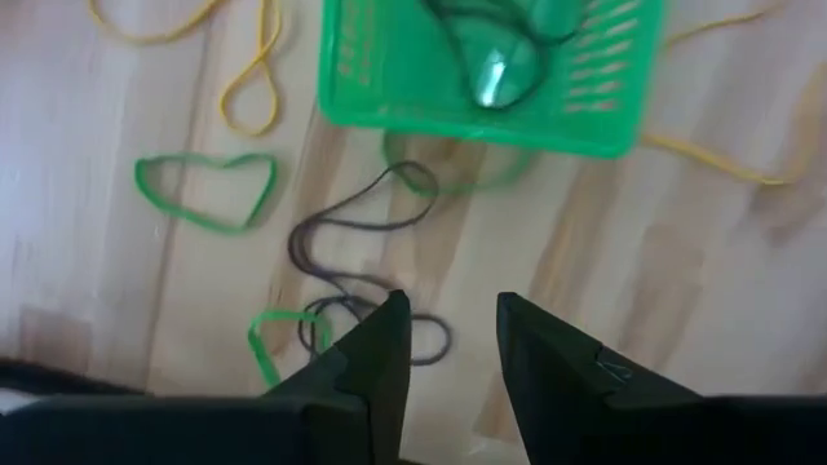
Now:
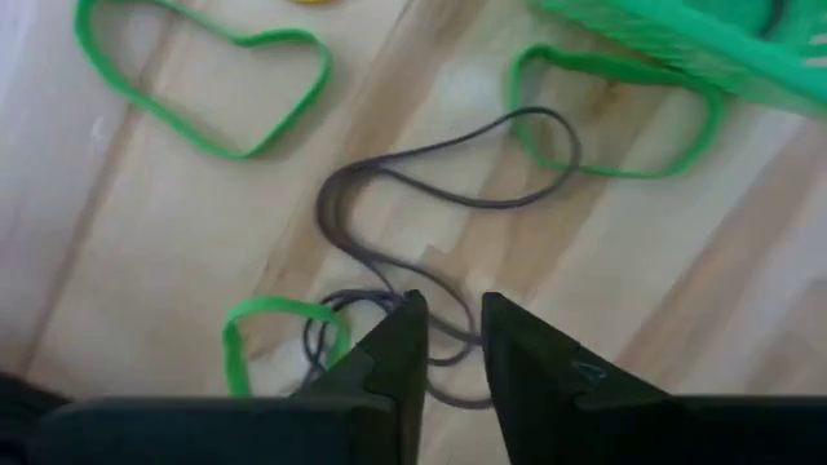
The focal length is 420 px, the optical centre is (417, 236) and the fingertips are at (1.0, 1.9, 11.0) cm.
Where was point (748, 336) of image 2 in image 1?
[614, 280]
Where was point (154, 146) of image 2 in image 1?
[188, 236]
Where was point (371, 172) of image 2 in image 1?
[317, 222]
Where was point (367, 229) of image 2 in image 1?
[323, 258]
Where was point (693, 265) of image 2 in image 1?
[551, 237]
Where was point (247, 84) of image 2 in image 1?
[231, 189]
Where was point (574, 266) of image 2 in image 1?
[466, 253]
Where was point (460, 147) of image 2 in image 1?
[366, 195]
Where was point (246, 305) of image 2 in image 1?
[259, 318]
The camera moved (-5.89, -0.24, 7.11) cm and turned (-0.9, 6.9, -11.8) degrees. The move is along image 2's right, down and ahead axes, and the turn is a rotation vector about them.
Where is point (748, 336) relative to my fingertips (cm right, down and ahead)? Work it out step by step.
In image 1: (614, 280)
Lens distortion: small
Without the rotation = (614, 280) rotated by (0.9, -6.9, 11.8) degrees = (544, 304)
Parallax in x = 544 − 748 = -204 px
Pixels from centre = 544 − 417 = 127 px
Depth = (focal length × move right − pixels from centre × move ahead) ÷ parallax = (420 × (-5.89) − 127 × 7.11) ÷ (-204) = (-2473.8 − 902.97) ÷ (-204) = -3376.77 ÷ (-204) = 16.6 cm
Right of the camera ≈ 13.3 cm
Down from the camera ≈ 4.0 cm
From the fingertips = (right, down, depth) − fingertips = (13.3, 4.0, 16.6) − (1.0, 1.9, 11.0) = (12.3, 2.1, 5.6) cm
Is that point where the fingertips would close? no
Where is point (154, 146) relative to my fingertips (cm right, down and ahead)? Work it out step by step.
In image 1: (188, 236)
Lens distortion: small
Without the rotation = (188, 236) rotated by (0.9, -6.9, 11.8) degrees = (124, 173)
Parallax in x = 124 − 154 = -30 px
Pixels from centre = 124 − 417 = -293 px
Depth = (focal length × move right − pixels from centre × move ahead) ÷ parallax = (420 × (-5.89) − (-293) × 7.11) ÷ (-30) = (-2473.8 − (-2083.23)) ÷ (-30) = -390.57 ÷ (-30) = 13.0 cm
Right of the camera = (x − centre x) × depth ÷ focal length = (154 − 417) × 13.0 ÷ 420 = -8.1 cm
Down from the camera = (y − centre y) × depth ÷ focal length = (146 − 236) × 13.0 ÷ 420 = -2.8 cm
From the fingertips = (right, down, depth) − fingertips = (-8.1, -2.8, 13.0) − (1.0, 1.9, 11.0) = (-9.1, -4.7, 2.0) cm
Is that point where the fingertips would close? no
